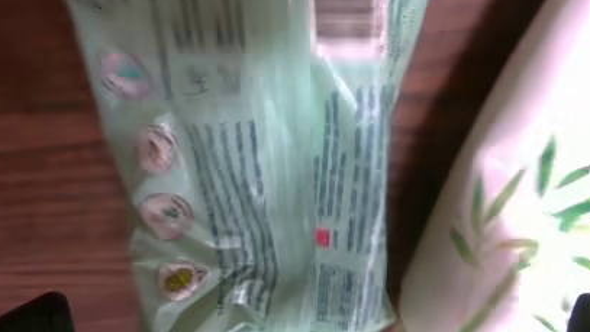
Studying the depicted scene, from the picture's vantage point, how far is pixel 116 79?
0.101m

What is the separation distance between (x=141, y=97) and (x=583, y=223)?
10.5 centimetres

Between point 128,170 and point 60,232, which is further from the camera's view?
point 60,232

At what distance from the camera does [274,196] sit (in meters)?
0.110

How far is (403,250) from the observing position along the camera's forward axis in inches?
6.13

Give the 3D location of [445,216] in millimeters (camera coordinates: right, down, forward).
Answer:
(39, 13, 122)

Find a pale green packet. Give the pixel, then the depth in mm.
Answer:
(260, 139), 103 mm

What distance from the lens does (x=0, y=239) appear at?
0.145 meters

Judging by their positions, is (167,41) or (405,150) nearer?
(167,41)

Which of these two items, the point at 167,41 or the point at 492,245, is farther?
the point at 492,245

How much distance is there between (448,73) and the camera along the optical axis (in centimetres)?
12.4

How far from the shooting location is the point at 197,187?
111mm

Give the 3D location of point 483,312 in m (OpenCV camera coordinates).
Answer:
(0.047, 0.037, 0.117)

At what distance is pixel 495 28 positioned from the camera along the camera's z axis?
0.119 m

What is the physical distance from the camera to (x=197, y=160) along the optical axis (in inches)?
4.23

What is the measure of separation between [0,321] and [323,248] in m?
0.066

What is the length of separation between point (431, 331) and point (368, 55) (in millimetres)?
77

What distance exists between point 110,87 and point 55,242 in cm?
6.9
